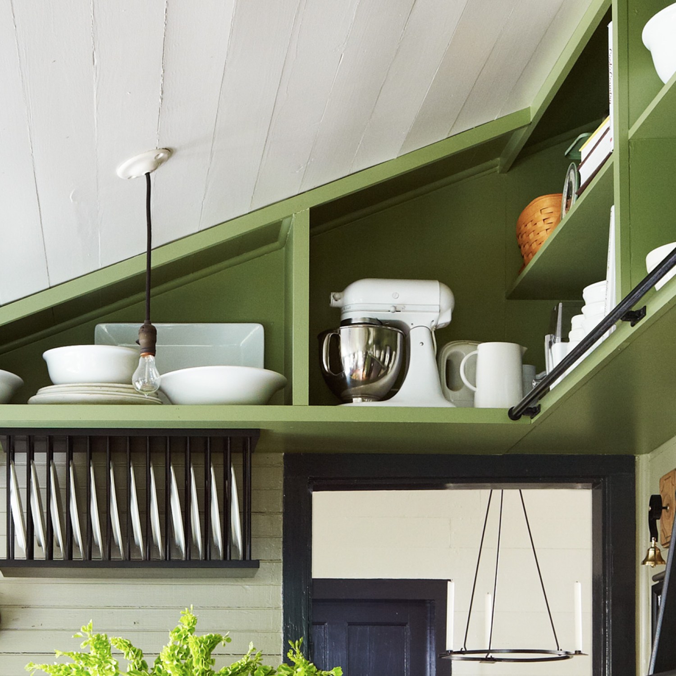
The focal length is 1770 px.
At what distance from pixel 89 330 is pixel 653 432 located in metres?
1.48

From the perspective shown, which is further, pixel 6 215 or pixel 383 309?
pixel 383 309

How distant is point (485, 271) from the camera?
15.5ft

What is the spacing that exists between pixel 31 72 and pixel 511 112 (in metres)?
1.86

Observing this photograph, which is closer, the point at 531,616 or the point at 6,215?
the point at 6,215

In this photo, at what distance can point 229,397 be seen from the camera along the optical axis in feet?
13.0

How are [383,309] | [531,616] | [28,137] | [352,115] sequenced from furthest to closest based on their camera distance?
[531,616]
[383,309]
[352,115]
[28,137]

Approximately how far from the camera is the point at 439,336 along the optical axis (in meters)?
4.68

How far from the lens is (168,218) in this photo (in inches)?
158

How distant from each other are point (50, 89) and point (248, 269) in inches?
72.7

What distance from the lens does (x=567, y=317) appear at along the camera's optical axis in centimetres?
397

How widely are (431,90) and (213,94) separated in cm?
75

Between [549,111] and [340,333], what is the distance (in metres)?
0.78

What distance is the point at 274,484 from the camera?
456cm

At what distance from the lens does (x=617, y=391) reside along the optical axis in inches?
134

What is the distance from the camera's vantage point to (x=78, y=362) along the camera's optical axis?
3955 millimetres

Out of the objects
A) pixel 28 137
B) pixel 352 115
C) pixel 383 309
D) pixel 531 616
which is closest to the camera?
pixel 28 137

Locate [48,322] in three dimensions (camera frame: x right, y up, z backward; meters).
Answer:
(-0.73, 0.04, -4.47)

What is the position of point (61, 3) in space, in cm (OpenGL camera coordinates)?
(-39, 48, -251)

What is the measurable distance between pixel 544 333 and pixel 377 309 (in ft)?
1.88

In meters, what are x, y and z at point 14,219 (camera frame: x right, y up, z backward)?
(-0.66, 0.24, -3.59)

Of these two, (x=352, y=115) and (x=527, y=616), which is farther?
(x=527, y=616)

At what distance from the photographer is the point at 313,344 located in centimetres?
465
